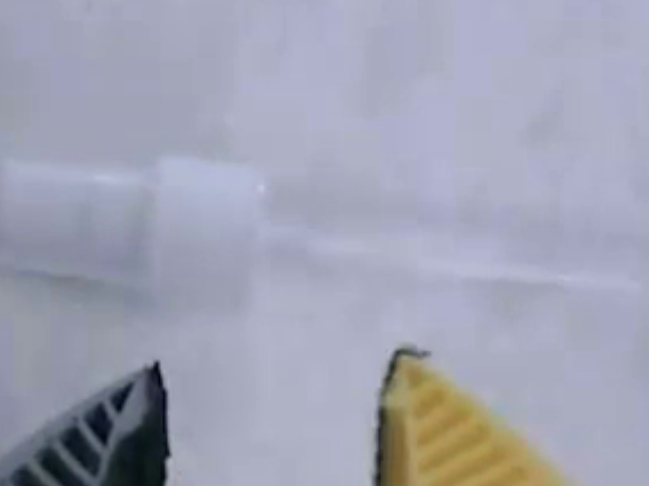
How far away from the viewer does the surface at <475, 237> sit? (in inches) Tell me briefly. Close to 8.0 in.
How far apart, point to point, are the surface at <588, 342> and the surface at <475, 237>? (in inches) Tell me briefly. approx 1.2 in
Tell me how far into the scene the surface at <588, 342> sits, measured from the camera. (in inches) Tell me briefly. Somewhere near 8.1 in.
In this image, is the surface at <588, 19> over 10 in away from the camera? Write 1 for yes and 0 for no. 0
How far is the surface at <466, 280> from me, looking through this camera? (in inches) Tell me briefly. I'd estimate 8.0 in.
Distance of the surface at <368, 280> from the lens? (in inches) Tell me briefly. About 7.9 in from the camera.
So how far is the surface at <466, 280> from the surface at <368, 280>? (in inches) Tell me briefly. About 0.8 in, straight-line.
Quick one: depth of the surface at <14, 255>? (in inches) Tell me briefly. Looks like 7.3 in.
